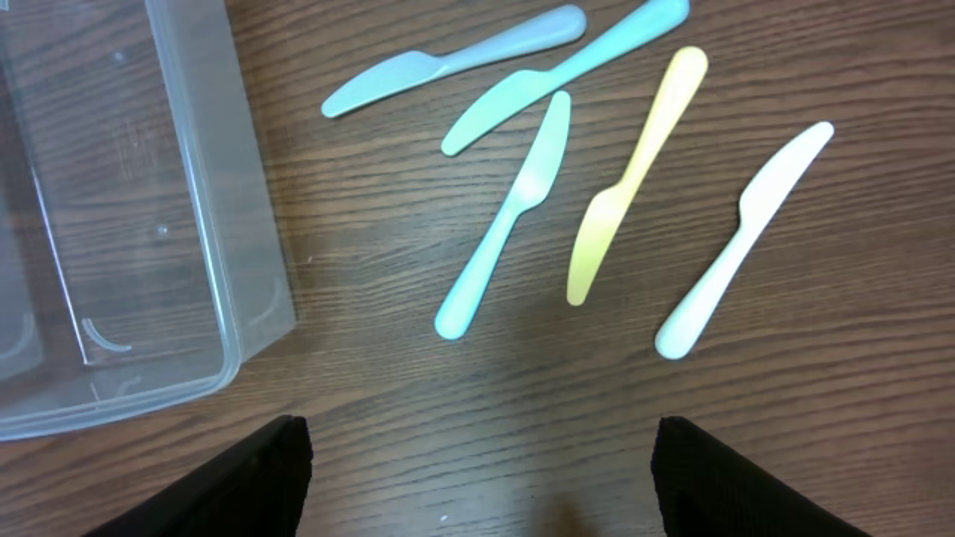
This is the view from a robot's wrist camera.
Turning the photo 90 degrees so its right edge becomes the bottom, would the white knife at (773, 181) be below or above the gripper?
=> below
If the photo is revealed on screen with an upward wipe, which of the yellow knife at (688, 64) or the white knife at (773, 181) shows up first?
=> the white knife
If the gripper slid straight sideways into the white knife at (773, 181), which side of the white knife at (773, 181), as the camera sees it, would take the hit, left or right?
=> left
